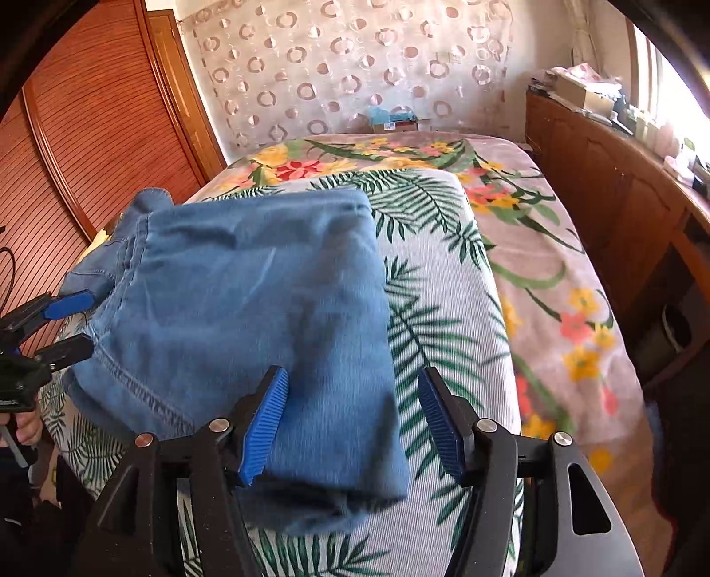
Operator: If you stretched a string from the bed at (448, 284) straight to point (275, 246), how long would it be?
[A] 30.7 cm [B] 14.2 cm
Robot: [B]
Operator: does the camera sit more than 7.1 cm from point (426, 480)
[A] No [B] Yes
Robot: [B]
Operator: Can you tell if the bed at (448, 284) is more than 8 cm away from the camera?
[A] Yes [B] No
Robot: [A]
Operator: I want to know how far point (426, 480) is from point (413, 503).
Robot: 1.4 cm
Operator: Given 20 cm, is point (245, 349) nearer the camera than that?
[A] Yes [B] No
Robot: [A]
